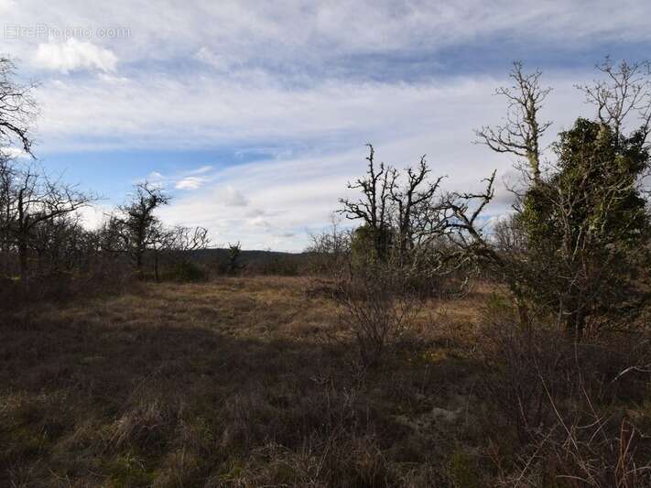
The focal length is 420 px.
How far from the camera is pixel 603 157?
24.3ft

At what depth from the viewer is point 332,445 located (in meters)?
3.71

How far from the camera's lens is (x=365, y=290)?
22.5 ft

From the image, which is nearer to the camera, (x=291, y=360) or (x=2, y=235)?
(x=291, y=360)

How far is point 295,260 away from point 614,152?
2641 centimetres

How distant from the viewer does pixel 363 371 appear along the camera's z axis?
6178mm

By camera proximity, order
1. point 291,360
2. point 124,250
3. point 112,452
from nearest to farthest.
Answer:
point 112,452 < point 291,360 < point 124,250

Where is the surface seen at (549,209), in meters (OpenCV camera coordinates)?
(4.37, -0.67, 8.05)

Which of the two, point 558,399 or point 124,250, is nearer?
point 558,399

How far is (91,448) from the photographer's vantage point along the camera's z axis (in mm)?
4071

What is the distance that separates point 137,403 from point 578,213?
7693 mm

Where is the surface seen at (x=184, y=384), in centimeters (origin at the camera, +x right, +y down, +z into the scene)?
(-195, 196, 588)

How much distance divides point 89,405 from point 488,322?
5223 mm

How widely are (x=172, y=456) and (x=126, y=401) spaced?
1.55m

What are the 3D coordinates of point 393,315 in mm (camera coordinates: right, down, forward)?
(1169, 1231, 7192)

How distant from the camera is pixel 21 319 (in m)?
10.2

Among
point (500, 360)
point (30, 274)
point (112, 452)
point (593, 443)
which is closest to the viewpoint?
point (593, 443)

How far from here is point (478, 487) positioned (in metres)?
3.23

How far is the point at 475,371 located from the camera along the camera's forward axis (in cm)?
631

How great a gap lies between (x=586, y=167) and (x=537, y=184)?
2.75ft

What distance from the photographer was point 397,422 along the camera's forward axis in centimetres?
462

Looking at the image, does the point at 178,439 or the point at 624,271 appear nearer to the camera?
the point at 178,439

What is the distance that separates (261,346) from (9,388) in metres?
3.95
